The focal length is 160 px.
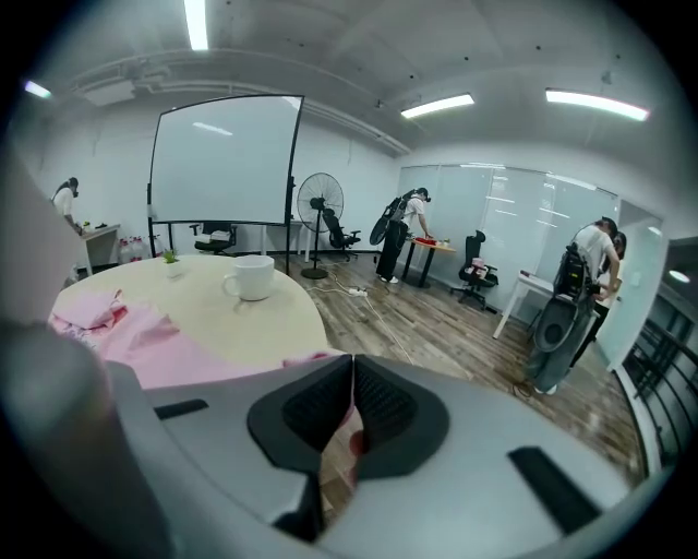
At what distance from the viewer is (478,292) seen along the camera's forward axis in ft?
8.258

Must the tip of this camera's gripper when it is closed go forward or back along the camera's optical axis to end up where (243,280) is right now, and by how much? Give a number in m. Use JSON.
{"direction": "forward", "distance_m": 0.210}

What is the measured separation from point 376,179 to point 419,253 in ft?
6.667

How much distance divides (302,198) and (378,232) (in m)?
1.210

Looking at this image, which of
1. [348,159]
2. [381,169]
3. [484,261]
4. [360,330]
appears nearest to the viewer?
[360,330]

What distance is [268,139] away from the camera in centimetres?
79.0

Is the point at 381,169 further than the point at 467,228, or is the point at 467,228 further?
the point at 381,169

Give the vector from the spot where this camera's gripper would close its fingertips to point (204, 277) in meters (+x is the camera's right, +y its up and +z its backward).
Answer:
(-0.454, 0.047, -0.293)

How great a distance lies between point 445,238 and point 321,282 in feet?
8.330

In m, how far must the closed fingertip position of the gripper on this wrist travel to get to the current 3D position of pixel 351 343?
1.260

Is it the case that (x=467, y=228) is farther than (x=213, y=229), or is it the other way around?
(x=467, y=228)

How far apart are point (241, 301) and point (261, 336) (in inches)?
5.37

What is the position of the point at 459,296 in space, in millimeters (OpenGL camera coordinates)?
(1814, -355, -2568)

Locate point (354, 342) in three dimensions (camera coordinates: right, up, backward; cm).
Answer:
(-0.1, -54.1, -128.7)

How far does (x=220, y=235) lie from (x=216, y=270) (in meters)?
2.018

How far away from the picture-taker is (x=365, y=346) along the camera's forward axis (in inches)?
49.61

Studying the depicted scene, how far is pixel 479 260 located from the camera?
90.12 inches

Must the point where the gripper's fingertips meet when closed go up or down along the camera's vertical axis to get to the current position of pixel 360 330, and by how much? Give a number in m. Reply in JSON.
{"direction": "down", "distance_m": 0.438}

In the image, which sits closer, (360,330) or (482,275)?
(360,330)

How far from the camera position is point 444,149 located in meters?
2.675

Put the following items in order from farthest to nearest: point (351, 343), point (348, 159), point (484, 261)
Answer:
point (348, 159)
point (484, 261)
point (351, 343)

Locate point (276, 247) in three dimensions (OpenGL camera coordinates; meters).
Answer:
(-1.567, 0.572, -3.064)

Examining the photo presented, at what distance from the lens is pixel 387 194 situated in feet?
12.712

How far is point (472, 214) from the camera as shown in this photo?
2.509 meters

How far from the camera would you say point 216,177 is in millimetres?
801

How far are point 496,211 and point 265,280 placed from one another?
3.347m

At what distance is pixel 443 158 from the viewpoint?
108.16 inches
